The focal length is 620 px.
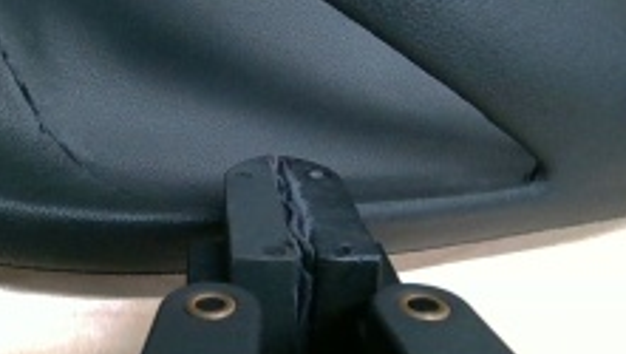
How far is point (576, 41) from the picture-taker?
0.349ft

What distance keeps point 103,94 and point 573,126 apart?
86mm

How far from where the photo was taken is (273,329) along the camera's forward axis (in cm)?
7.9

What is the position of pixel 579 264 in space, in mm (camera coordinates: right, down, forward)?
(68, 23, 170)

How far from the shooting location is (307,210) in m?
0.091

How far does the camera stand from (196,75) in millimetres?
123

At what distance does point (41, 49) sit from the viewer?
4.34 inches

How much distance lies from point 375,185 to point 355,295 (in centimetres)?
4.9

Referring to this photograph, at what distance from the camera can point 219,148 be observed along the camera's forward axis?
11.8 cm

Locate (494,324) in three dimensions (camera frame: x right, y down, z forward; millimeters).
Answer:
(42, 35, 153)

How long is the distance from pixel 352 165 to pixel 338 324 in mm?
51

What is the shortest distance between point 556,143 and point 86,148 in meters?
0.087

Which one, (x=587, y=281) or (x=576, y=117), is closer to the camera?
(x=576, y=117)

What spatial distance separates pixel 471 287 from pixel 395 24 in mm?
81

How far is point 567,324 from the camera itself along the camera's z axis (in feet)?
0.536

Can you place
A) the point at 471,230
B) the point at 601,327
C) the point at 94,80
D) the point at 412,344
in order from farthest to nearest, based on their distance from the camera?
the point at 601,327 → the point at 471,230 → the point at 94,80 → the point at 412,344

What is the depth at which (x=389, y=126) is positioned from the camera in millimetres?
137

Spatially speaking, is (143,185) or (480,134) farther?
(480,134)

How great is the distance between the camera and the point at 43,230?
3.63 inches

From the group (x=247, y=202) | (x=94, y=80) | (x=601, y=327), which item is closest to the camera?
(x=247, y=202)

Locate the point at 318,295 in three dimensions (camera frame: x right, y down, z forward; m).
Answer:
(0.000, 0.016, 0.081)

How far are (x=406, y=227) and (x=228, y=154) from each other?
0.129 feet

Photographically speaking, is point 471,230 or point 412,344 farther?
point 471,230
